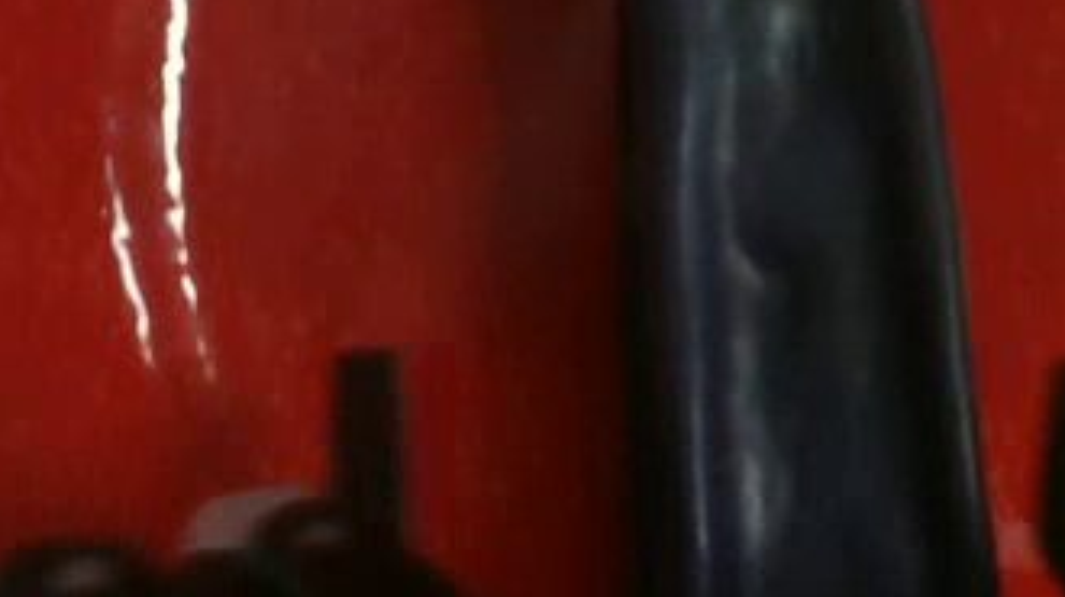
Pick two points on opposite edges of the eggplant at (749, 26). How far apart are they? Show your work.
Real size ~ 3.2 cm
Edge pixels: (625, 40), (920, 7)
Size in the image = sqrt((920 - 625)**2 + (40 - 7)**2) = 297 px
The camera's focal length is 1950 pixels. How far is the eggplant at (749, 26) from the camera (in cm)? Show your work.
Depth = focal length * real size / size in the image = 1950 * 3.2 / 297 = 21.0 cm
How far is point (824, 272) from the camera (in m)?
0.206
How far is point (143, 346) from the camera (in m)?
0.230
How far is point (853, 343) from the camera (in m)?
0.205
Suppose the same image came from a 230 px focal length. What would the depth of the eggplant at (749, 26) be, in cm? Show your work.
Depth = focal length * real size / size in the image = 230 * 3.2 / 297 = 2.5 cm
